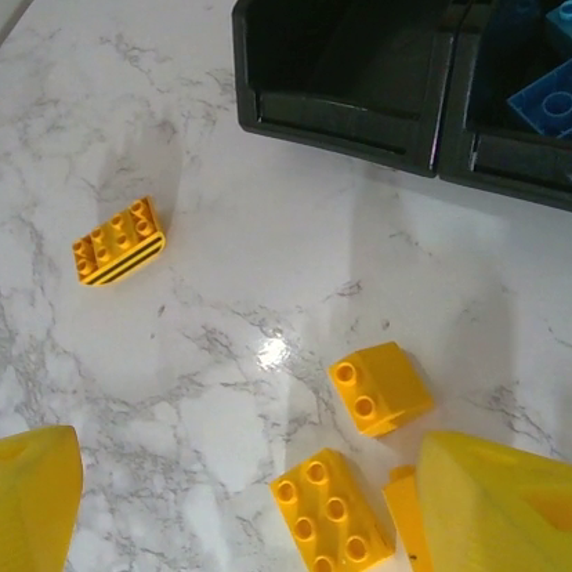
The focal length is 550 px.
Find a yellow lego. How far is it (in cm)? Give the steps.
Location: (382, 391)
Opposite edges: (359, 351), (401, 424)
Size in the image = √((401 - 359)² + (424 - 351)²) = 84 px
True size ≈ 3.5 cm
Distance = focal length · true size / size in the image = 550 · 3.5 / 84 = 22.9 cm
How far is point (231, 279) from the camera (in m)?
0.32
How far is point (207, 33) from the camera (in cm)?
41.1
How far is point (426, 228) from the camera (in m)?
0.28
